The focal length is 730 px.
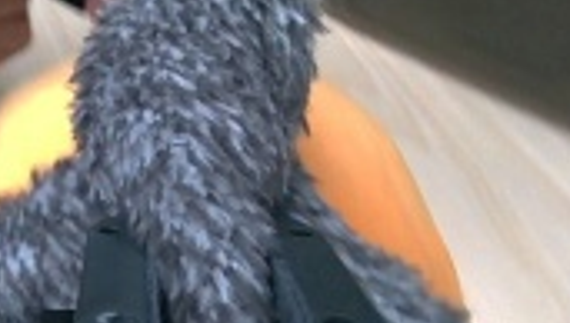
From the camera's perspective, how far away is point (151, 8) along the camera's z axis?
12.2cm

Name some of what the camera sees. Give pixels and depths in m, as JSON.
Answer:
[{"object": "grey fur", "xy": [188, 101], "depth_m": 0.100}, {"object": "orange ball", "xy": [368, 184], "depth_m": 0.152}]

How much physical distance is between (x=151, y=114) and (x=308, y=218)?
2.7cm

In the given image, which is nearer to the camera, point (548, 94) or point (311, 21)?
point (311, 21)

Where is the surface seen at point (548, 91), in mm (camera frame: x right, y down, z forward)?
(105, -28, 330)

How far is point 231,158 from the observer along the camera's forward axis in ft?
0.315

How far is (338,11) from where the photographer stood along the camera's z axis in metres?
0.370

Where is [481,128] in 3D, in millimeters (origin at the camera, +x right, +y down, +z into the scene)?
(76, -12, 314)

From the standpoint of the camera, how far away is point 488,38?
1.173 feet

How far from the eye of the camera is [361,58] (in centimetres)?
34.7

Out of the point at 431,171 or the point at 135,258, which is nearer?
the point at 135,258

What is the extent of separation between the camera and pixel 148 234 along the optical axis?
3.50 inches

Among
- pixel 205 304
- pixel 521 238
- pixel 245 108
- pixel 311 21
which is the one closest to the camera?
pixel 205 304

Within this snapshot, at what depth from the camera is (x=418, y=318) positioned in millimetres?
95

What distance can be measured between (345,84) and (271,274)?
0.251m

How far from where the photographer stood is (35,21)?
1.192ft

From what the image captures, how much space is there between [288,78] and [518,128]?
8.56 inches

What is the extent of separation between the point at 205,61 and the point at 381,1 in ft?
0.920
